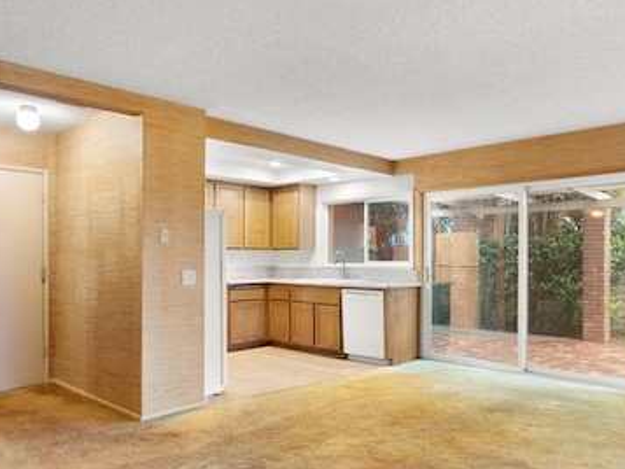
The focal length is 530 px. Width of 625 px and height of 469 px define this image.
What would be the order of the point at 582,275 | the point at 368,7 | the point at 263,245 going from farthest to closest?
1. the point at 263,245
2. the point at 582,275
3. the point at 368,7

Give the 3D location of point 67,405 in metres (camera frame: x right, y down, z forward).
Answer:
(-2.06, 1.45, 4.54)

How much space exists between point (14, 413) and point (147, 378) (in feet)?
3.80

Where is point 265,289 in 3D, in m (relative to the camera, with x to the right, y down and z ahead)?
(-0.66, 0.79, 7.61)

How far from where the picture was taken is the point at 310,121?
4.96 meters

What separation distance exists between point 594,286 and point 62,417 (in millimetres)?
4918

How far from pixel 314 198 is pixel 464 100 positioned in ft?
12.9

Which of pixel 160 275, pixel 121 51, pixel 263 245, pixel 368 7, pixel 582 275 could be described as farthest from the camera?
pixel 263 245

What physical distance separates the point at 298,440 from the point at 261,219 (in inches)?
188

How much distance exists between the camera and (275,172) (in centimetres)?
754

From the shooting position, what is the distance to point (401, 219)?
7.08 meters

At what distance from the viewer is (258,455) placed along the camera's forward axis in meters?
3.31

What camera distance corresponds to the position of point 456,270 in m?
6.31

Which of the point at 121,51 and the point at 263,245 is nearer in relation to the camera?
the point at 121,51

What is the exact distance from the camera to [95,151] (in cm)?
477

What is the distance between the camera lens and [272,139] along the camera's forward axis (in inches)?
211

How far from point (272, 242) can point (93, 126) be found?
3.76 metres

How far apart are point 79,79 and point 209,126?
3.92 feet

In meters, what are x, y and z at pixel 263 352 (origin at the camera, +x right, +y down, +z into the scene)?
(-0.64, 1.58, 7.09)

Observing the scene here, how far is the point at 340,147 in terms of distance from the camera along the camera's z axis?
612 cm

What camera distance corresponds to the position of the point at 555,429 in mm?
3707

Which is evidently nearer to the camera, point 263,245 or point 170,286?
point 170,286
